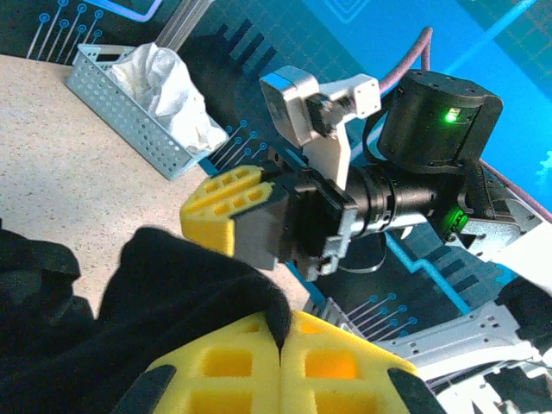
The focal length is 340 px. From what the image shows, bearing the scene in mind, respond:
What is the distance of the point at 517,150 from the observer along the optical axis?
0.62 m

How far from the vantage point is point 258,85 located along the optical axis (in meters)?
0.77

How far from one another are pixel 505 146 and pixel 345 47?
366 mm

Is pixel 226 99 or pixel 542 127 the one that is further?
pixel 226 99

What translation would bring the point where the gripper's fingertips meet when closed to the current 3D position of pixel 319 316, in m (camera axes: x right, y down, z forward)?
(0.098, 0.214, 0.667)

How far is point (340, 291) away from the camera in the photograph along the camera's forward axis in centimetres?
81.5

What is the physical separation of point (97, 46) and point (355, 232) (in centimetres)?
65.5

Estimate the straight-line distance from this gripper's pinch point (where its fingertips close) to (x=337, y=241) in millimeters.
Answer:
125

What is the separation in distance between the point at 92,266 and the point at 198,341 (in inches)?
17.02

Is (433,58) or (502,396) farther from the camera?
(502,396)

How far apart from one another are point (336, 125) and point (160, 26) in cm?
75.2

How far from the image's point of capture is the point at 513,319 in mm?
416

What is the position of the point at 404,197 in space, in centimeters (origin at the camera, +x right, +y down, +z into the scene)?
(9.7, -0.7, 25.3)

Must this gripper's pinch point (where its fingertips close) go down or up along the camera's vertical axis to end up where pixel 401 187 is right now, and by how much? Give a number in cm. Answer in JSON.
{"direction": "up", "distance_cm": 4.9}

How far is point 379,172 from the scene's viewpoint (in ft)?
0.85

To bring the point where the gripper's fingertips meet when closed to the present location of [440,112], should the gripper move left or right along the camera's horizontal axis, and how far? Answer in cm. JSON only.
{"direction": "right", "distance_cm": 10.5}

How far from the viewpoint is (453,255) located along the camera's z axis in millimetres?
706

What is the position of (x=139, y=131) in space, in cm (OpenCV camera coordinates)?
(-26.1, -14.3, 63.8)

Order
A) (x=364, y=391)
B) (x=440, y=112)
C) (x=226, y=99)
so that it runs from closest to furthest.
(x=364, y=391) < (x=440, y=112) < (x=226, y=99)

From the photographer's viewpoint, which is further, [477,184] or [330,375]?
[477,184]

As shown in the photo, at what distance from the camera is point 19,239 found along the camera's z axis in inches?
12.94

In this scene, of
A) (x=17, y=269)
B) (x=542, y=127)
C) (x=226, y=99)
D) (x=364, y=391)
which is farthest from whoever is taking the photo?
(x=226, y=99)

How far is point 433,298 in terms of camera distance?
2.433 feet

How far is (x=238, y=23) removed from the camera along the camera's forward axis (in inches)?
29.79

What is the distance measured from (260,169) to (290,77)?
0.217 ft

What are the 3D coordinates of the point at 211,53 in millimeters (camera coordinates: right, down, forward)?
(-153, -363, 795)

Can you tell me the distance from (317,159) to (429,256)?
598 millimetres
